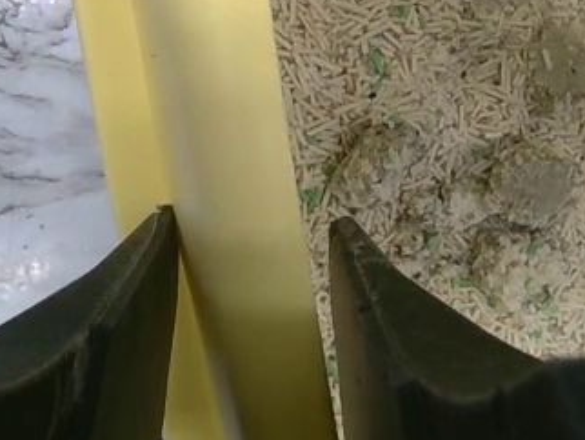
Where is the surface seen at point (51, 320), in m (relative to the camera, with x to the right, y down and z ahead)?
(-0.031, 0.013, 0.093)

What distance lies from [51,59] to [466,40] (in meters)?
0.132

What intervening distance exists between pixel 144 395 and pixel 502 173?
0.162 metres

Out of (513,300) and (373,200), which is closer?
(373,200)

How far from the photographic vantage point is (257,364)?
0.378 feet

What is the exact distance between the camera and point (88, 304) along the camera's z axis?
98 mm

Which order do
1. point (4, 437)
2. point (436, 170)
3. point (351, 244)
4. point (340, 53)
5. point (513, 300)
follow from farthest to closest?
1. point (513, 300)
2. point (436, 170)
3. point (340, 53)
4. point (351, 244)
5. point (4, 437)

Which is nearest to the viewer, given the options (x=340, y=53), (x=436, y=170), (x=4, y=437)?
(x=4, y=437)

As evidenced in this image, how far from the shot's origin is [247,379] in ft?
0.384

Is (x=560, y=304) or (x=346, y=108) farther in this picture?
(x=560, y=304)

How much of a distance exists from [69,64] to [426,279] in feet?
0.450

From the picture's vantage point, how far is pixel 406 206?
0.233 m

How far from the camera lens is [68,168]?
0.755 ft

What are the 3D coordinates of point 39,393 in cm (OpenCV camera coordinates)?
(-2.4, 1.6, 6.8)

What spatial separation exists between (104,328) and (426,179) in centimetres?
15.8

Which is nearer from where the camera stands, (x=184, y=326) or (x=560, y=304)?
(x=184, y=326)

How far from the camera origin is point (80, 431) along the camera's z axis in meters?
0.081

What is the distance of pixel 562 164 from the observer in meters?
0.243

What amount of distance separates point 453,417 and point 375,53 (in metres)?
0.180

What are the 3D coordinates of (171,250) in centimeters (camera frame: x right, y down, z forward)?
(-2.3, 0.5, 13.6)

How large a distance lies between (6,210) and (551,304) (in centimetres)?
19.1

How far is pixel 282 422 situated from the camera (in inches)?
4.59

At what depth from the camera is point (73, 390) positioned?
78 mm
